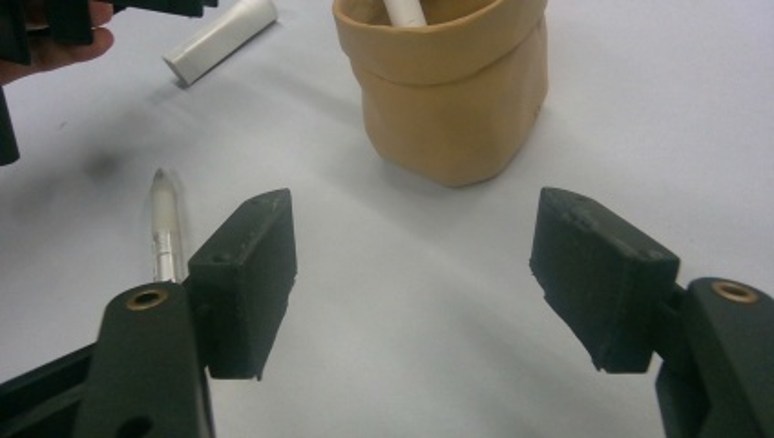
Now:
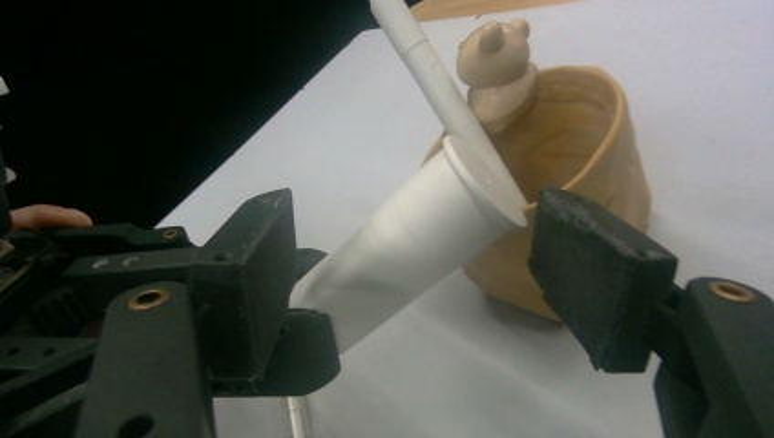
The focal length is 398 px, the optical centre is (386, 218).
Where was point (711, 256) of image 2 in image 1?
[585, 144]
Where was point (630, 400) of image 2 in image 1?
[498, 249]
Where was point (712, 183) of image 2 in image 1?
[600, 88]
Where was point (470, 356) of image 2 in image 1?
[363, 215]
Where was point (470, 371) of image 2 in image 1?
[361, 227]
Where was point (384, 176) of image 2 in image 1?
[302, 54]
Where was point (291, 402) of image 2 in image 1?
[172, 251]
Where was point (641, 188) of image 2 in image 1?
[543, 68]
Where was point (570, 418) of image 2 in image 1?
[445, 264]
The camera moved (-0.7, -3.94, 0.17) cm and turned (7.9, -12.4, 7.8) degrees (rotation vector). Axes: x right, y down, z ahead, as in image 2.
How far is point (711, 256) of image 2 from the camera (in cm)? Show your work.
Match in image 1: (585, 144)
Lens distortion: small
Without the rotation = (585, 144) rotated by (-7.9, 12.4, -7.8) degrees = (691, 158)
Parallax in y = 158 - 256 = -98 px
Pixels from centre = 158 - 218 = -60 px
Depth = (focal length × move down - pixels from centre × move ahead) / parallax = (398 × (-3.94) - (-60) × 0.17) / (-98) = (-1568.12 - (-10.2)) / (-98) = -1557.92 / (-98) = 15.9 cm
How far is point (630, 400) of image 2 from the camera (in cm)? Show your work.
Match in image 1: (498, 249)
Lens distortion: small
Without the rotation = (498, 249) rotated by (-7.9, 12.4, -7.8) degrees = (609, 287)
Parallax in y = 287 - 400 = -113 px
Pixels from centre = 287 - 218 = 69 px
Depth = (focal length × move down - pixels from centre × move ahead) / parallax = (398 × (-3.94) - 69 × 0.17) / (-113) = (-1568.12 - 11.73) / (-113) = -1579.85 / (-113) = 14.0 cm
